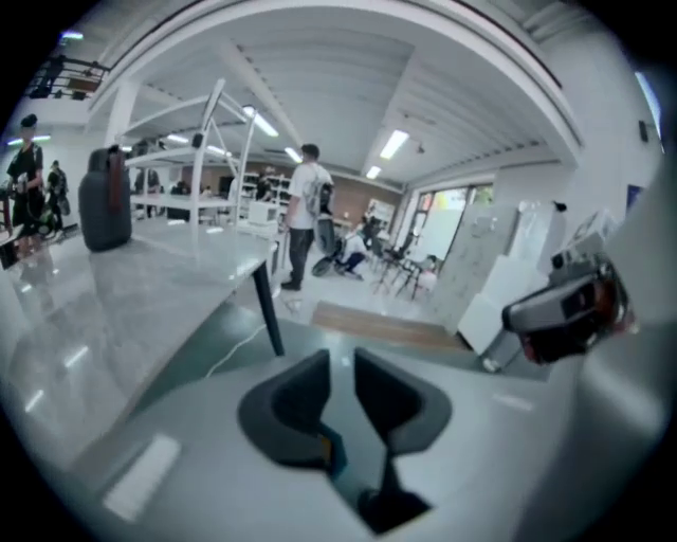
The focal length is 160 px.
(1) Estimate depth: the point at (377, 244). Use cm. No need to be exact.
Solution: 345 centimeters.
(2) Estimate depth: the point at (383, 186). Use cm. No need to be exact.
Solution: 527 centimeters.
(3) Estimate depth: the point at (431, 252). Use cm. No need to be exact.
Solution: 393 centimeters.
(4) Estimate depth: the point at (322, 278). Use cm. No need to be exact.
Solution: 265 centimeters.
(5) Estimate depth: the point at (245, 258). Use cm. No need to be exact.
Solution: 31 centimeters.
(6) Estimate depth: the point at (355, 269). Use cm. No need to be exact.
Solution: 319 centimeters.
